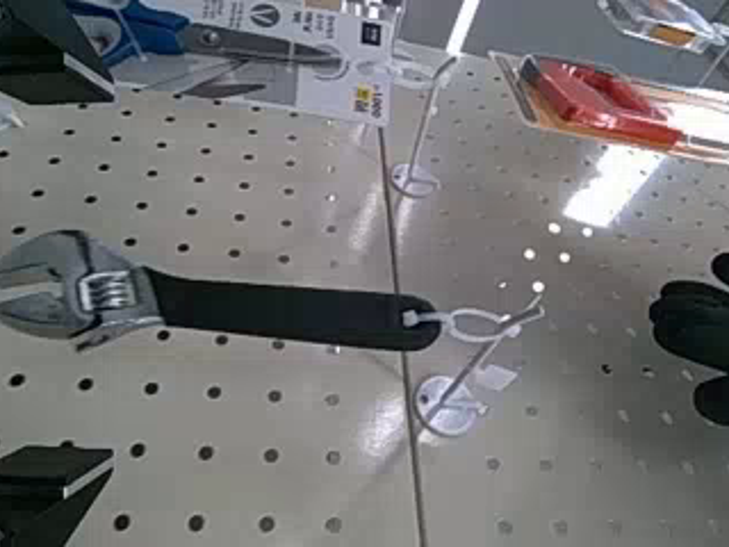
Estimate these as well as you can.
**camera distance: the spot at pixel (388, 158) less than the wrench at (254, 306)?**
No.

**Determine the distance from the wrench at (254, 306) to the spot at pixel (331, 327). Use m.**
0.027 m.

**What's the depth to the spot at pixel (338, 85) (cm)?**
27.8 cm.

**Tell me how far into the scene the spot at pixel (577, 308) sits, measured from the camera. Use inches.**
12.9 in.

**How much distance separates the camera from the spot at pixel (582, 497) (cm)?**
24.9 cm.

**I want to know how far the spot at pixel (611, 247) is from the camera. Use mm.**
376 mm.

